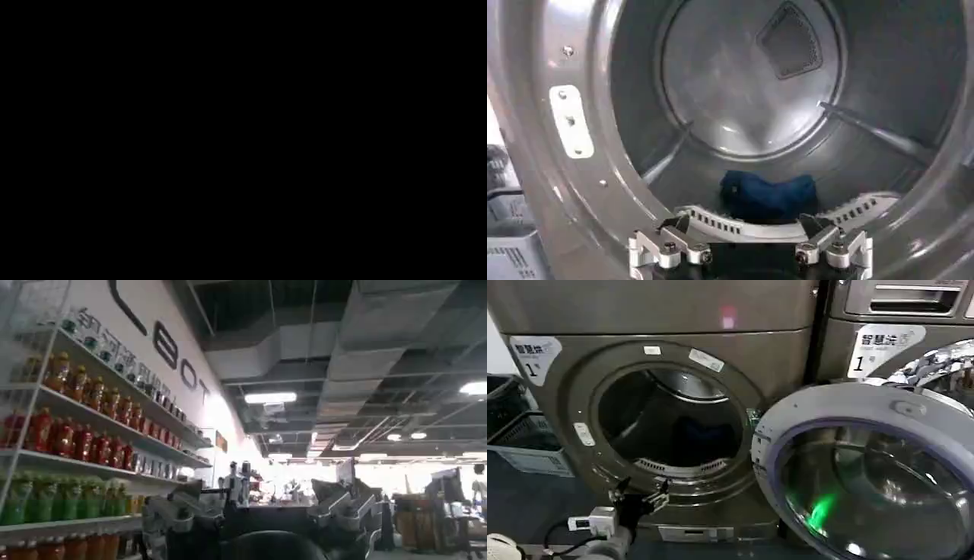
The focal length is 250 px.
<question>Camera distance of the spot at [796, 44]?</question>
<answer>Approximately 0.261 m</answer>
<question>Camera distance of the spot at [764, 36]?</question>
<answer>Approximately 0.264 m</answer>
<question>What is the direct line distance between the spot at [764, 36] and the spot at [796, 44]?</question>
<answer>Approximately 0.034 m</answer>
